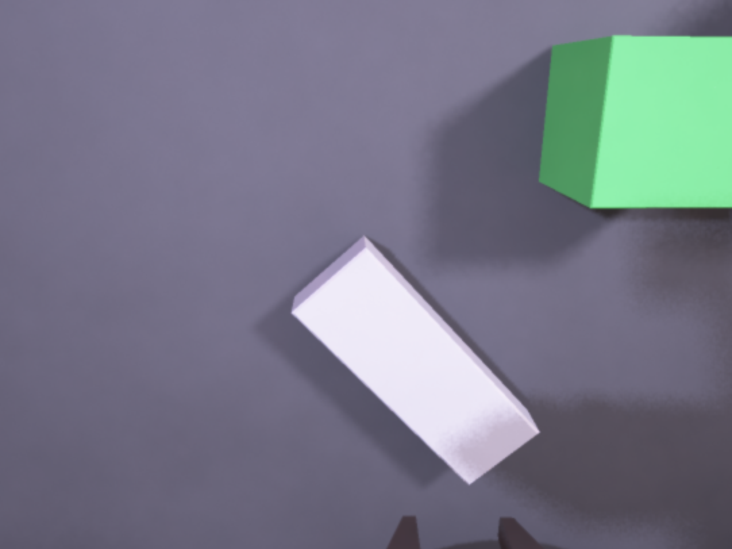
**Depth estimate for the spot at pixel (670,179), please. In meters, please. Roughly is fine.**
0.18m

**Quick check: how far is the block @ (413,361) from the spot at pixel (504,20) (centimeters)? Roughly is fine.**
13cm

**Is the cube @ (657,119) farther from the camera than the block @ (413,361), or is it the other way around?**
the block

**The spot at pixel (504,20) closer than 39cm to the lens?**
yes

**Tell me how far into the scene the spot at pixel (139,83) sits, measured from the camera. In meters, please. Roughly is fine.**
0.21m

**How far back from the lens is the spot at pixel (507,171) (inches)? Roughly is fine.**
9in

